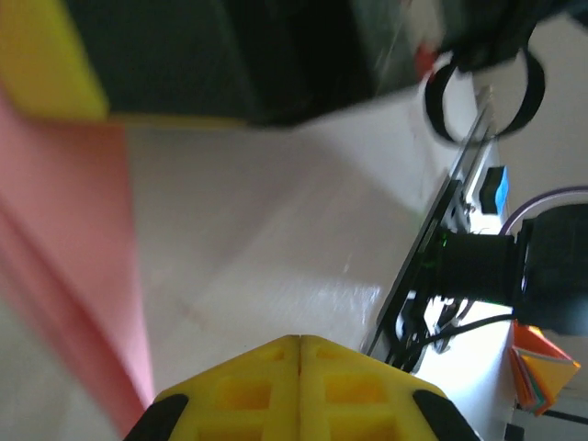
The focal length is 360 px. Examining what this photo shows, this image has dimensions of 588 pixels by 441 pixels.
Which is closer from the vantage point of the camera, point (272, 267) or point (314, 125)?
point (272, 267)

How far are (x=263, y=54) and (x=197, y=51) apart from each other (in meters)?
0.014

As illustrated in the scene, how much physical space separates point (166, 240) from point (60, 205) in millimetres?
37

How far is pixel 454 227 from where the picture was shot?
1.199ft

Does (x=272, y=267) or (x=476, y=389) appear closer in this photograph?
(x=272, y=267)

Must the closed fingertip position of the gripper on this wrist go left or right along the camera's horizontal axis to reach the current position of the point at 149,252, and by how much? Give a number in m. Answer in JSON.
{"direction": "left", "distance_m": 0.054}

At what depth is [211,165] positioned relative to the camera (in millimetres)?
150

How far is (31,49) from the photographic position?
0.075m

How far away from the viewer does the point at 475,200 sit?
441mm

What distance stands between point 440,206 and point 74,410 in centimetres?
32.5

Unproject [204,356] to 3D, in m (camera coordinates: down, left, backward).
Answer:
(0.056, 0.037, -0.149)

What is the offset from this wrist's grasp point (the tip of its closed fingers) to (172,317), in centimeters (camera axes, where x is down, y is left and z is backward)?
(0.2, 4.8, -4.4)

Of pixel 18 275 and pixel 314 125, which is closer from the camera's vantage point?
pixel 18 275

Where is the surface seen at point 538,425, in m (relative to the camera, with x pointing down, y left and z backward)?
(0.495, -0.587, -0.859)

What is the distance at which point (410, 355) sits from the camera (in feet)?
0.935

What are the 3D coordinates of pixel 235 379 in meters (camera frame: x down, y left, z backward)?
(0.032, 0.012, -0.071)

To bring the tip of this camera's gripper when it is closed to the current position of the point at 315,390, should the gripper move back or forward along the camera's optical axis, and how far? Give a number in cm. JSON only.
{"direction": "back", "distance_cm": 2.8}

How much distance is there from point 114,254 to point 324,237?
119 millimetres

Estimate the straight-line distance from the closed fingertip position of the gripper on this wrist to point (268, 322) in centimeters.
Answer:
8.6

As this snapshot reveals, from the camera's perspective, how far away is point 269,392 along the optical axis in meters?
0.069

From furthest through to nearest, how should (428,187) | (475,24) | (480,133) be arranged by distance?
1. (480,133)
2. (428,187)
3. (475,24)

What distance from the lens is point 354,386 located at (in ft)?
0.235

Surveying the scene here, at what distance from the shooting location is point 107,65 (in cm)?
7.3

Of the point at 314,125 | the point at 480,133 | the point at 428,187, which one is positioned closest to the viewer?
the point at 314,125

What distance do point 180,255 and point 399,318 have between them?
7.46 inches

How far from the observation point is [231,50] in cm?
7.4

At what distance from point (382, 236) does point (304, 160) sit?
101 millimetres
